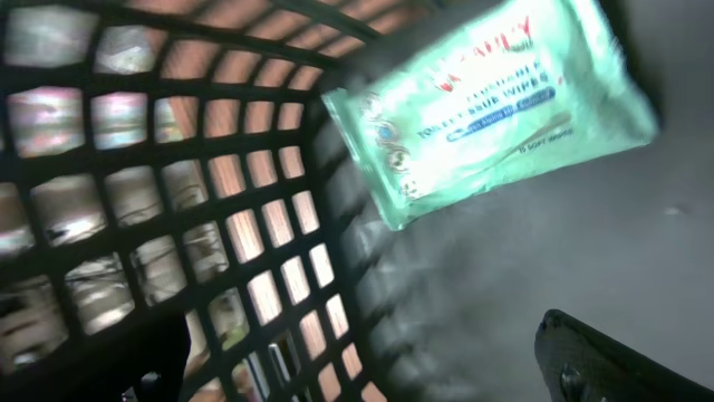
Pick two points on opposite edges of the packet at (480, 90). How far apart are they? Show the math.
True size: about 7.5 cm
Edge pixels: (451, 32), (524, 178)
Apparent size = sqrt((524 - 451)^2 + (178 - 32)^2) = 163 px
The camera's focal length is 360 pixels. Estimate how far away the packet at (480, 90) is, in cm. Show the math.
Depth = focal length * true size / apparent size = 360 * 7.5 / 163 = 16.6 cm
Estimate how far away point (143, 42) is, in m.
0.128
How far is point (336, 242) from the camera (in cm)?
24.2
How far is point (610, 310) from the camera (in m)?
0.176
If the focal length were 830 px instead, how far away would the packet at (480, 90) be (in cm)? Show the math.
Depth = focal length * true size / apparent size = 830 * 7.5 / 163 = 38.2 cm
